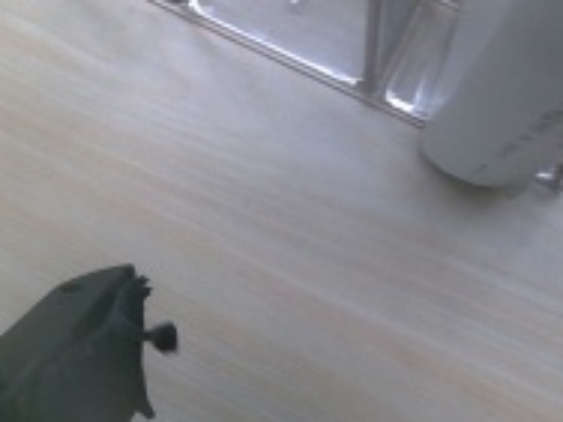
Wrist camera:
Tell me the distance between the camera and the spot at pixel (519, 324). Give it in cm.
I'd say 22.9 centimeters.

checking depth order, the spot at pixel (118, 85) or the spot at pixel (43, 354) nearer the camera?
That would be the spot at pixel (43, 354).

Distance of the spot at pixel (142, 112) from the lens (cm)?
Its depth is about 25.6 centimeters.

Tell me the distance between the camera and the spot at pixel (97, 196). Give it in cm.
Somewhere near 25.5 centimeters.

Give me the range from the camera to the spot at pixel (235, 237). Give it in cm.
I'd say 24.6 centimeters.

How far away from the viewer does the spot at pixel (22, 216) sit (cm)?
The camera is 25.9 centimeters from the spot at pixel (22, 216).

